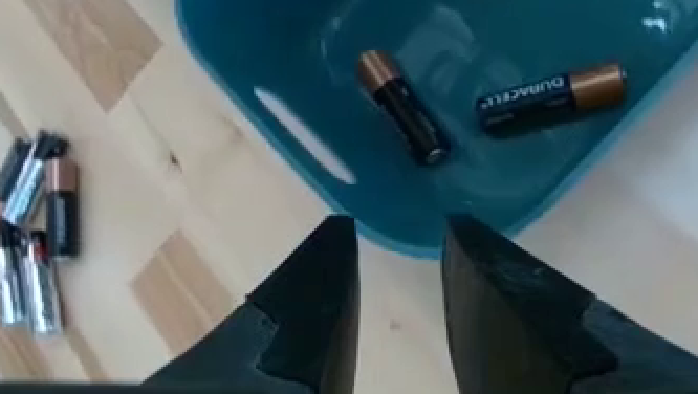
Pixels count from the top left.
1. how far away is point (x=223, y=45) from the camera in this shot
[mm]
222 millimetres
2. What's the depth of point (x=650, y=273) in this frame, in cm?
22.5 centimetres
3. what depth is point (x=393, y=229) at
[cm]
18.6 centimetres
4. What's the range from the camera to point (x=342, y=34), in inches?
10.9 inches
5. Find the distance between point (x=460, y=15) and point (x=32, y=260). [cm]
23.0 centimetres
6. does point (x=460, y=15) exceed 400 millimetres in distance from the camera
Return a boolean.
False
